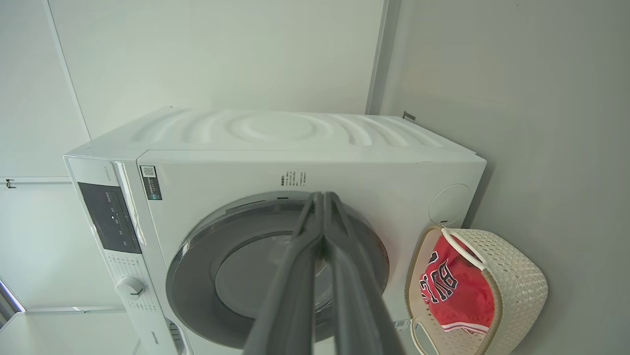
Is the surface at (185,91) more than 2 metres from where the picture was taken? No
